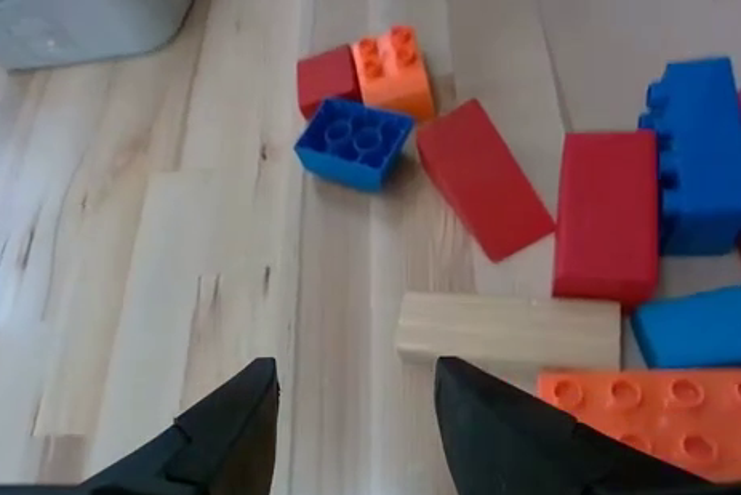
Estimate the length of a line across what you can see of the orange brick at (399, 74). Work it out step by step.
Real size ≈ 3.1 cm
Opposite edges: (361, 84), (425, 69)
Size in the image = √((425 − 361)² + (84 − 69)²) = 66 px
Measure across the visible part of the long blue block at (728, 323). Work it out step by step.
Real size ≈ 2.5 cm
Opposite edges: (721, 288), (736, 363)
Size in the image = √((736 − 721)² + (363 − 288)²) = 76 px
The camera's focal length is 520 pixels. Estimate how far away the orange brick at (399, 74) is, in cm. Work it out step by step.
Distance = focal length × real size / size in the image = 520 × 3.1 / 66 = 24.4 cm
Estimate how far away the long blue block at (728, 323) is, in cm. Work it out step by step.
Distance = focal length × real size / size in the image = 520 × 2.5 / 76 = 17.1 cm
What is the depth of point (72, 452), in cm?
24.1
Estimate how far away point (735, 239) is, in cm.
17.4
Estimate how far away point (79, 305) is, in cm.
28.0
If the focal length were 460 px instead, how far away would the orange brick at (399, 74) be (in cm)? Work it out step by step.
Distance = focal length × real size / size in the image = 460 × 3.1 / 66 = 21.6 cm
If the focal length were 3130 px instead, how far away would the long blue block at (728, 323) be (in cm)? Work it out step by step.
Distance = focal length × real size / size in the image = 3130 × 2.5 / 76 = 103.0 cm
